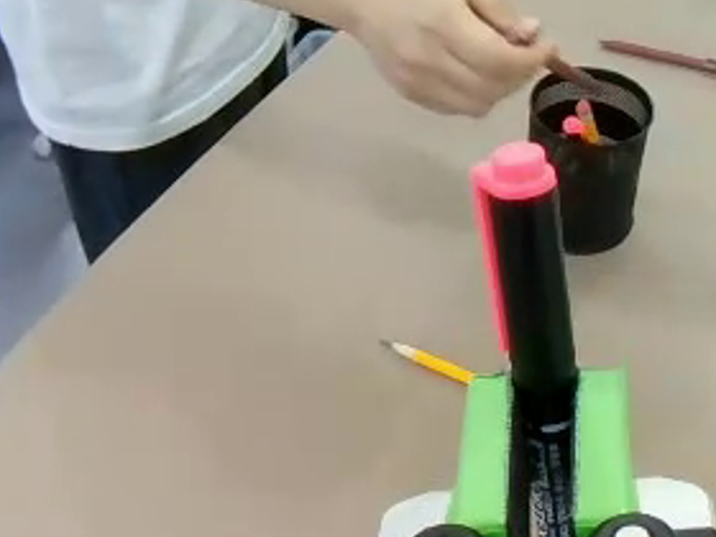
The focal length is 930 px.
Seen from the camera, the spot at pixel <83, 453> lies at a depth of 0.544 meters.
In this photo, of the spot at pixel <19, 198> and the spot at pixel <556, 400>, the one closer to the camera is the spot at pixel <556, 400>.
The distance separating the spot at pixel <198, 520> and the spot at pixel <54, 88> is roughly 0.452 meters.
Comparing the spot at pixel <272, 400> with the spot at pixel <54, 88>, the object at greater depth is the spot at pixel <54, 88>.
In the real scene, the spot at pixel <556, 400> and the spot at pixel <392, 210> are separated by 0.525 meters, point to point.
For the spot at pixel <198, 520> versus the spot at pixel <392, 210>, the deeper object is the spot at pixel <392, 210>.
